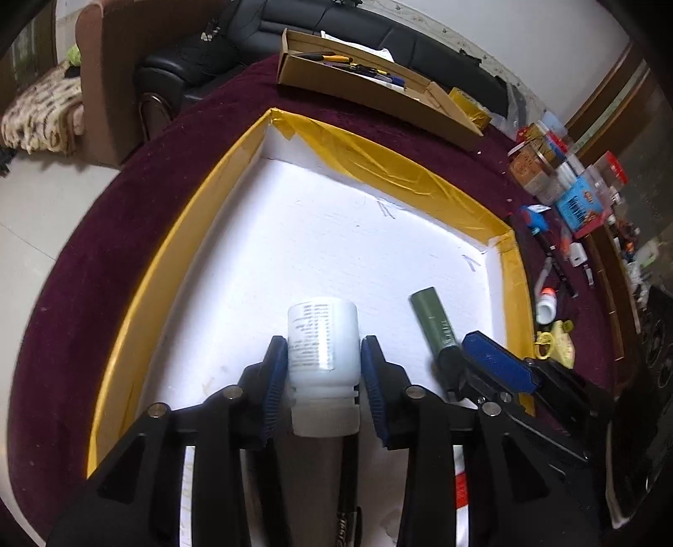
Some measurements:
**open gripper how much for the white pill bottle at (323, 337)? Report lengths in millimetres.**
About 30 millimetres, judging by the image.

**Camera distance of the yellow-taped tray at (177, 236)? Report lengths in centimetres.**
Approximately 10 centimetres.

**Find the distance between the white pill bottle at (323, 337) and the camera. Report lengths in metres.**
It's about 0.10 metres away.

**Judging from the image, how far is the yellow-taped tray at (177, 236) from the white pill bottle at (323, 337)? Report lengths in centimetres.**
About 7 centimetres.

